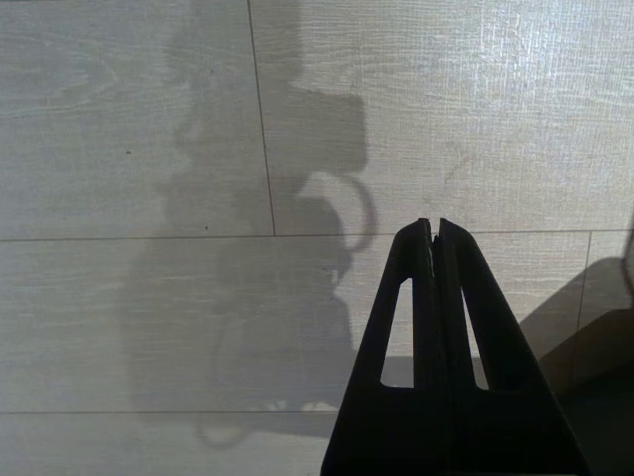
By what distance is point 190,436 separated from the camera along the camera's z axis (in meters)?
0.568

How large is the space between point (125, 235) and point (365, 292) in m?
0.225

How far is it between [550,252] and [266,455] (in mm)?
375

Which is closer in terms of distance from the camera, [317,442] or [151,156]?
[151,156]

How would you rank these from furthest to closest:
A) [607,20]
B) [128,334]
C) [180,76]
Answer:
[128,334]
[180,76]
[607,20]

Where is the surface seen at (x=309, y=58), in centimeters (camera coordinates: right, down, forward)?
(-0.4, -14.2, 40.8)

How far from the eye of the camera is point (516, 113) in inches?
15.63

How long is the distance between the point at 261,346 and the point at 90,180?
21.5 centimetres

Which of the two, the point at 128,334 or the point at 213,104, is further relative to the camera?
the point at 128,334

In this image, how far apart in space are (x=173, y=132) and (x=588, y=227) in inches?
14.46

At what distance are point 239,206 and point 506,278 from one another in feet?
0.819

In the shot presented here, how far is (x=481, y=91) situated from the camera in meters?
0.395

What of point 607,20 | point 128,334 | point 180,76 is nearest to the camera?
point 607,20

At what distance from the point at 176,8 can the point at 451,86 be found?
0.220 meters

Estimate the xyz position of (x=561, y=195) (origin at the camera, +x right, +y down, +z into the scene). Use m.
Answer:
(0.211, -0.037, 0.414)

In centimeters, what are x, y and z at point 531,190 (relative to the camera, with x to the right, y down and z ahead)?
(18.5, -4.1, 41.6)

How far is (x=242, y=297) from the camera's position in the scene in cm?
49.5

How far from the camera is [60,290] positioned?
52.1 centimetres

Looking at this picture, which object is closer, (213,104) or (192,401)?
(213,104)

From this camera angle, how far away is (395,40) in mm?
393

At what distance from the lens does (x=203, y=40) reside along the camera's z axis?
41.7 centimetres

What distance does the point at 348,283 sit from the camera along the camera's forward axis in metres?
0.473

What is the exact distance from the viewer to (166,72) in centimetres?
43.0
